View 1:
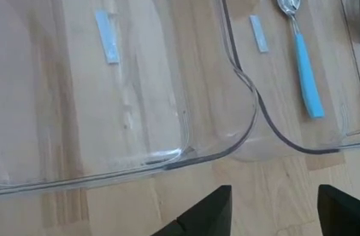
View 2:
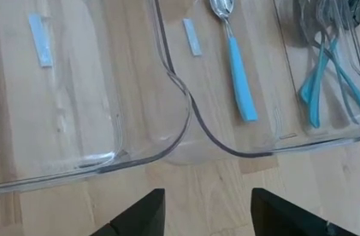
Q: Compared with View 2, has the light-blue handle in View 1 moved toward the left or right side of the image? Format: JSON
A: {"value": "right"}
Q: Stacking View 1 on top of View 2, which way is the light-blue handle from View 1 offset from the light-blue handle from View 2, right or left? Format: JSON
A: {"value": "right"}
